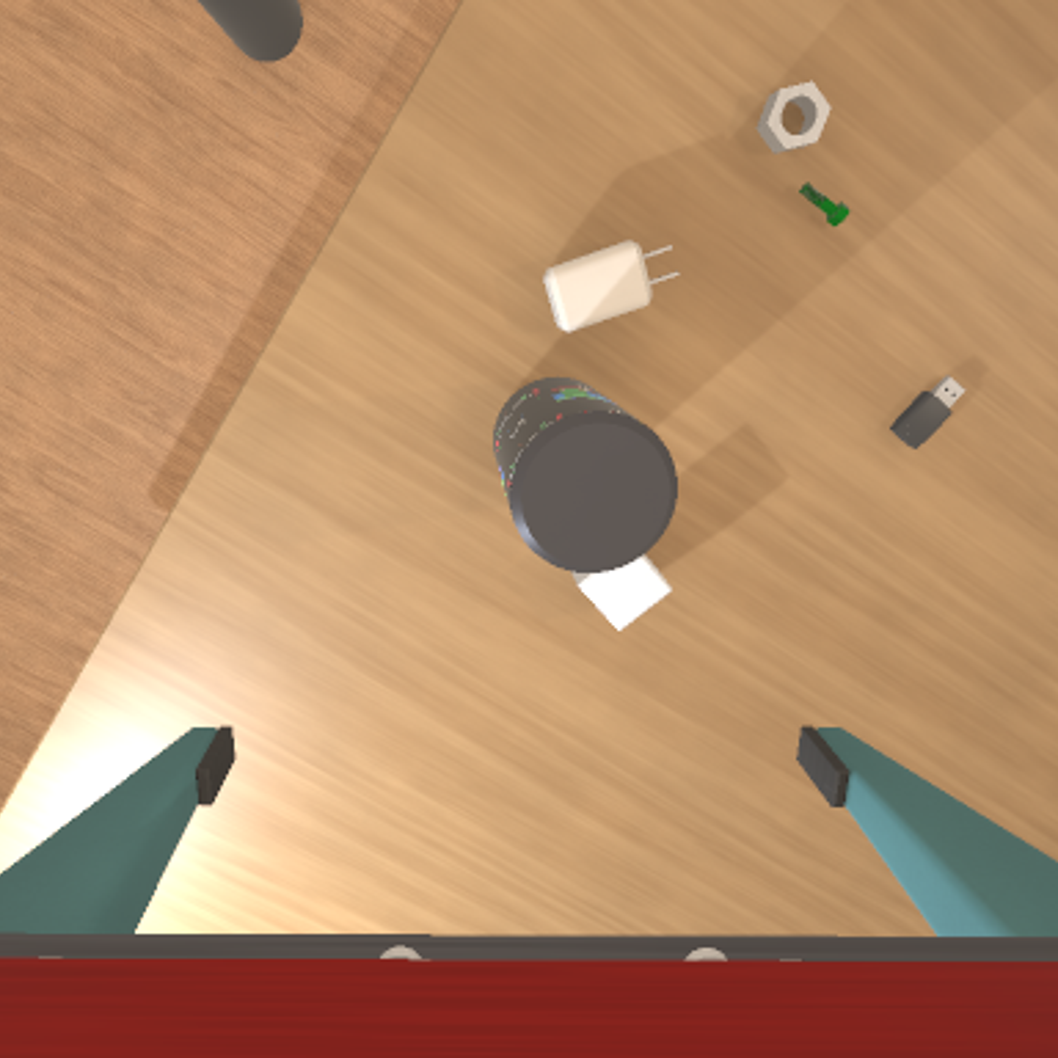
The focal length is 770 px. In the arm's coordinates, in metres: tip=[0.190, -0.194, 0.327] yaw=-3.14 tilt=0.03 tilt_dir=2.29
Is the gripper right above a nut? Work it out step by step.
Nut: at (811, 111)
Where the gripper would land: (470, 447)
Offset right in the picture ≈ 0.158 m
Offset up in the picture ≈ 0.161 m
Picture right, in the arm's axes = (cos(yaw), sin(yaw)) = (cos(-3.14), sin(-3.14)) = (-1.000, -0.002)
Picture up, in the arm's axes = (-sin(yaw), cos(yaw)) = (0.002, -1.000)
Move = offset right · picture right + offset up · picture up = 0.158 · (-1.000, -0.002) + 0.161 · (0.002, -1.000) = (-0.158, -0.161) m
Goal = tip + move = (0.190, -0.194) + (-0.158, -0.161) = (0.032, -0.355) m
Distance to move = √((-0.158)² + (-0.161)²) = 0.226 m
Lined up (within 0.02 m)? 0.226 ≥ 0.02, so no
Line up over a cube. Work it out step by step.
Cube: at (624, 590)
Where the gripper would land: (470, 447)
Offset right in the picture ≈ 0.079 m
Offset up in the picture ≈ -0.069 m
Picture right, in the arm's axes = (cos(yaw), sin(yaw)) = (cos(-3.14), sin(-3.14)) = (-1.000, -0.002)
Picture up, in the arm's axes = (-sin(yaw), cos(yaw)) = (0.002, -1.000)
Move = offset right · picture right + offset up · picture up = 0.079 · (-1.000, -0.002) + (-0.069) · (0.002, -1.000) = (-0.079, 0.069) m
Goal = tip + move = (0.190, -0.194) + (-0.079, 0.069) = (0.111, -0.125) m
Distance to move = √((-0.079)² + 0.069²) = 0.105 m
Already lined up (within 0.02 m)? 0.105 ≥ 0.02, so no
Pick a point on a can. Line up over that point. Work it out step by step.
Can: at (582, 475)
Where the gripper would land: (470, 447)
Offset right in the picture ≈ 0.039 m
Offset up in the picture ≈ 0.014 m (measured parallel to the ground, though from here the point appears below the landing spot)
Picture right, in the arm's axes = (cos(yaw), sin(yaw)) = (cos(-3.14), sin(-3.14)) = (-1.000, -0.002)
Picture up, in the arm's axes = (-sin(yaw), cos(yaw)) = (0.002, -1.000)
Move = offset right · picture right + offset up · picture up = 0.039 · (-1.000, -0.002) + 0.014 · (0.002, -1.000) = (-0.039, -0.014) m
Goal = tip + move = (0.190, -0.194) + (-0.039, -0.014) = (0.151, -0.208) m
Distance to move = √((-0.039)² + (-0.014)²) = 0.041 m
Already lined up (within 0.02 m)? 0.041 ≥ 0.02, so no
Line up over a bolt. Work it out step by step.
Bolt: at (825, 205)
Where the gripper would land: (470, 447)
Offset right in the picture ≈ 0.171 m
Offset up in the picture ≈ 0.120 m
Picture right, in the arm's axes = (cos(yaw), sin(yaw)) = (cos(-3.14), sin(-3.14)) = (-1.000, -0.002)
Picture up, in the arm's axes = (-sin(yaw), cos(yaw)) = (0.002, -1.000)
Move = offset right · picture right + offset up · picture up = 0.171 · (-1.000, -0.002) + 0.120 · (0.002, -1.000) = (-0.171, -0.120) m
Goal = tip + move = (0.190, -0.194) + (-0.171, -0.120) = (0.019, -0.314) m
Distance to move = √((-0.171)² + (-0.120)²) = 0.209 m
Already lined up (within 0.02 m)? 0.209 ≥ 0.02, so no
